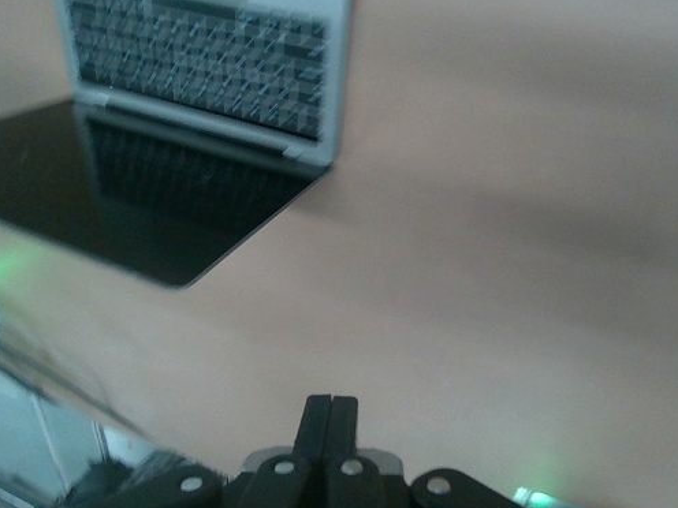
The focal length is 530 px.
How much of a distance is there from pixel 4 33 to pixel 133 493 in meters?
0.614

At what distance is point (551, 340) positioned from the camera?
469 millimetres

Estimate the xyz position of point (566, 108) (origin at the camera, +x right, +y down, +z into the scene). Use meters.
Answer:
(0.164, -0.105, 0.367)

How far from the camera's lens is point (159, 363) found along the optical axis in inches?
29.78

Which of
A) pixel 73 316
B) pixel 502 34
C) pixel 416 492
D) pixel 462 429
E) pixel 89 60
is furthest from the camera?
pixel 73 316

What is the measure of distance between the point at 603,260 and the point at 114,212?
0.371m

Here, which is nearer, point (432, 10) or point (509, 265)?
point (432, 10)

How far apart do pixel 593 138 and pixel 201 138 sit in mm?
343

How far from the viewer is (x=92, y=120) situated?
0.515 meters

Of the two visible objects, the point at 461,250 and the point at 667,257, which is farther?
the point at 461,250

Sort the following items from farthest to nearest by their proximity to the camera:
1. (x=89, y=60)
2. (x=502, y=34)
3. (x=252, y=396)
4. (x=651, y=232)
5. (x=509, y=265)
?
(x=252, y=396) → (x=89, y=60) → (x=509, y=265) → (x=651, y=232) → (x=502, y=34)

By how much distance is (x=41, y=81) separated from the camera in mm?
574

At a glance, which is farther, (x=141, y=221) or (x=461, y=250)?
(x=461, y=250)

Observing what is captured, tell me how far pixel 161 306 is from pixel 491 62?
50.2 cm

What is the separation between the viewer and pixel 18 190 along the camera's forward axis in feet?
1.268

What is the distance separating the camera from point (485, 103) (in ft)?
1.277

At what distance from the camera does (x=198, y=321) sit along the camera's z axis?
0.669m

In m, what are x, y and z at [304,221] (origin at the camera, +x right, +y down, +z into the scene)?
(-0.033, -0.032, 0.521)

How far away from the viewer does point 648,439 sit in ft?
1.568

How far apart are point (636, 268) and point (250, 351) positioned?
1.436 ft

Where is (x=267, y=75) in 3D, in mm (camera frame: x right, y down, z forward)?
(-61, -152, 448)

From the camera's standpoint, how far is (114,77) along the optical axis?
52.3 centimetres

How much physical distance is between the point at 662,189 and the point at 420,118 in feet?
0.613
